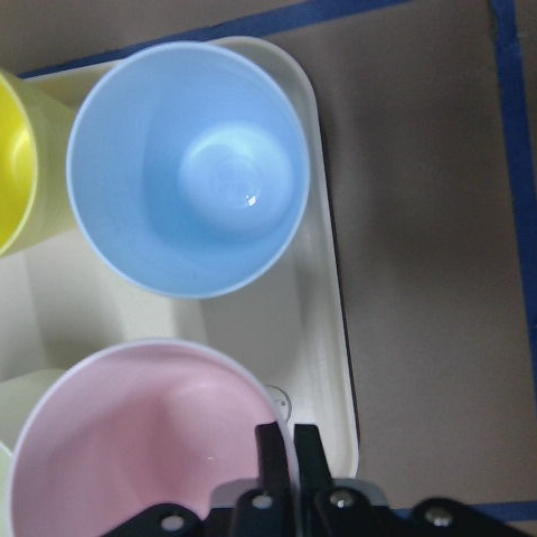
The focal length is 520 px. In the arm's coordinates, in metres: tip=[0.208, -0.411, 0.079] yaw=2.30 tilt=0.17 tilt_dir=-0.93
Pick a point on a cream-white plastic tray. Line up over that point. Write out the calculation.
Cream-white plastic tray: pixel (332, 335)
Where the gripper would land: (305, 374)
Gap right in the image ≈ 0.013 m
Gap up in the image ≈ 0.019 m
Image right, in the arm's axes = (cos(yaw), sin(yaw)) = (cos(2.30), sin(2.30)) = (-0.666, 0.746)
Image up, in the arm's axes = (-sin(yaw), cos(yaw)) = (-0.746, -0.666)
Move = gap right * image right + gap up * image up = 0.013 * (-0.666, 0.746) + 0.019 * (-0.746, -0.666) = (-0.023, -0.003) m
Goal = tip + move = (0.208, -0.411) + (-0.023, -0.003) = (0.185, -0.414) m
Distance to move = sqrt((-0.023)^2 + (-0.003)^2) = 0.023 m
Lined up before moving (within 0.02 m)? 0.023 >= 0.02, so no
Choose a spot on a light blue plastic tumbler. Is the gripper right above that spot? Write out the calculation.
Light blue plastic tumbler: pixel (189, 169)
Where the gripper would land: (305, 374)
Gap right in the image ≈ -0.051 m
Gap up in the image ≈ 0.096 m
Image right, in the arm's axes = (cos(yaw), sin(yaw)) = (cos(2.30), sin(2.30)) = (-0.666, 0.746)
Image up, in the arm's axes = (-sin(yaw), cos(yaw)) = (-0.746, -0.666)
Move = gap right * image right + gap up * image up = -0.051 * (-0.666, 0.746) + 0.096 * (-0.746, -0.666) = (-0.038, -0.102) m
Goal = tip + move = (0.208, -0.411) + (-0.038, -0.102) = (0.170, -0.513) m
Distance to move = sqrt((-0.038)^2 + (-0.102)^2) = 0.109 m
Lined up (within 0.02 m)? 0.109 >= 0.02, so no
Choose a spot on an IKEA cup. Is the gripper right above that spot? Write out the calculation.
IKEA cup: pixel (144, 459)
Where the gripper would land: (305, 374)
Gap right in the image ≈ -0.060 m
Gap up in the image ≈ -0.021 m
Image right, in the arm's axes = (cos(yaw), sin(yaw)) = (cos(2.30), sin(2.30)) = (-0.666, 0.746)
Image up, in the arm's axes = (-sin(yaw), cos(yaw)) = (-0.746, -0.666)
Move = gap right * image right + gap up * image up = -0.060 * (-0.666, 0.746) + (-0.021) * (-0.746, -0.666) = (0.056, -0.031) m
Goal = tip + move = (0.208, -0.411) + (0.056, -0.031) = (0.264, -0.442) m
Distance to move = sqrt(0.056^2 + (-0.031)^2) = 0.064 m
Lined up (within 0.02 m)? 0.064 >= 0.02, so no
